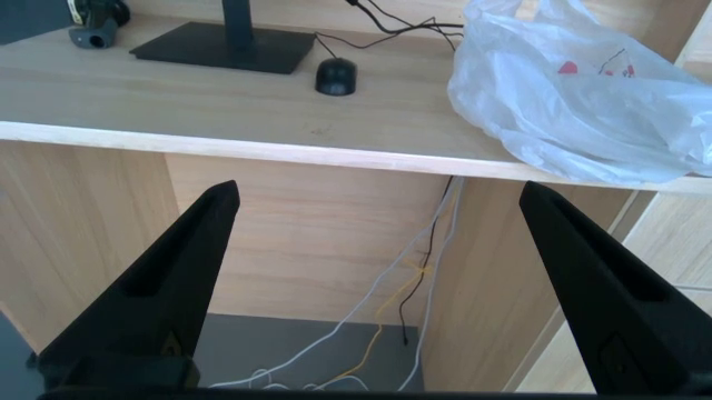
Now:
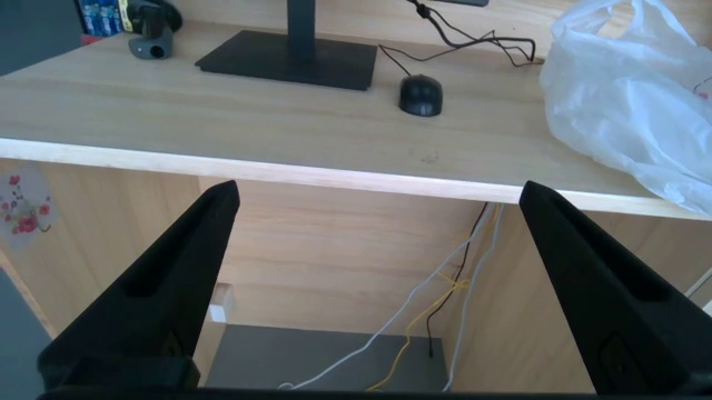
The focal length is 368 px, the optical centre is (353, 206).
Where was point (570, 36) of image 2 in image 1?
[484, 18]
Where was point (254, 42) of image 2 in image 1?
[196, 33]
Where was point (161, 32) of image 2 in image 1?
[103, 23]
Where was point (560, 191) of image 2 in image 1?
[439, 158]
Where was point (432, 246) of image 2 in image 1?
[397, 233]
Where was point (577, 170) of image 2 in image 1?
[466, 140]
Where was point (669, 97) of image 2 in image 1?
[527, 66]
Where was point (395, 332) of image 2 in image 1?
[364, 320]
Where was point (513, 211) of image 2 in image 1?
[468, 197]
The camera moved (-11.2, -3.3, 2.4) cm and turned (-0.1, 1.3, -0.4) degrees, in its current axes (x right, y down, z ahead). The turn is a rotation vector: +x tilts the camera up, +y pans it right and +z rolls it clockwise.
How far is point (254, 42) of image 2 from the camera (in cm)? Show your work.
In image 1: (196, 33)
Lens distortion: small
With the camera's turn undone = (196, 33) rotated by (0.1, -1.3, 0.4) degrees = (187, 29)
Parallax in x = 187 − 254 = -67 px
Pixels from centre = 187 − 353 = -166 px
Depth = (focal length × move right − pixels from centre × move ahead) / parallax = (368 × (-11.2) − (-166) × 2.4) / (-67) = (-4121.6 − (-398.4)) / (-67) = -3723.2 / (-67) = 55.6 cm
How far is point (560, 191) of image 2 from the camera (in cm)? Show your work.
In image 1: (439, 158)
Lens distortion: small
With the camera's turn undone = (439, 158) rotated by (0.1, -1.3, 0.4) degrees = (431, 158)
Parallax in x = 431 − 560 = -129 px
Pixels from centre = 431 − 353 = 78 px
Depth = (focal length × move right − pixels from centre × move ahead) / parallax = (368 × (-11.2) − 78 × 2.4) / (-129) = (-4121.6 − 187.2) / (-129) = -4308.8 / (-129) = 33.4 cm
